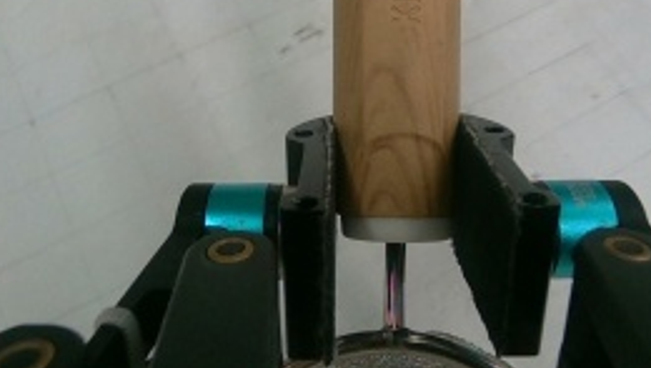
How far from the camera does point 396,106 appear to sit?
9.2 centimetres

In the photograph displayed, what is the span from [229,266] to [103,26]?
5.53 inches

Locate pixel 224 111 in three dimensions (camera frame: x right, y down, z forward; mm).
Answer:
(-31, -22, 167)

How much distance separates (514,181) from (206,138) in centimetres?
10.8

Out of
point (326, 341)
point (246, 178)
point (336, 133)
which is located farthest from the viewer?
point (246, 178)

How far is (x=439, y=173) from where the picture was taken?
0.095 meters

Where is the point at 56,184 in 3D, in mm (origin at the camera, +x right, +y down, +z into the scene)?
(-78, 0, 160)

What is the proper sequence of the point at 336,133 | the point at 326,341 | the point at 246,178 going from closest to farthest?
the point at 326,341 < the point at 336,133 < the point at 246,178

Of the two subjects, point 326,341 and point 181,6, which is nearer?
point 326,341

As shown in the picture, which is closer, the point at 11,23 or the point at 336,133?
the point at 336,133

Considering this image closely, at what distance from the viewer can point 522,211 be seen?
0.071 m

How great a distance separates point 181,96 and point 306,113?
3.9 cm

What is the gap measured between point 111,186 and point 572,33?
15.3 centimetres

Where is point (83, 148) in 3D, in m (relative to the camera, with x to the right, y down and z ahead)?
(-0.072, -0.011, 0.163)

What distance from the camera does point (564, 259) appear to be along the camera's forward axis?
0.246 ft

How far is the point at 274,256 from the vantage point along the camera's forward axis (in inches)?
2.66

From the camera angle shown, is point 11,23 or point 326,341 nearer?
point 326,341

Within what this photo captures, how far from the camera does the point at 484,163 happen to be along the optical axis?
0.082m

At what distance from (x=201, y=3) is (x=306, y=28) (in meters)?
0.037

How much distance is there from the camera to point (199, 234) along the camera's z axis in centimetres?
7.9

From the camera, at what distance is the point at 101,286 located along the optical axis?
151 mm

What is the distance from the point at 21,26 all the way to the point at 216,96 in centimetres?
7.0

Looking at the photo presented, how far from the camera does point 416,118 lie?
0.093 metres
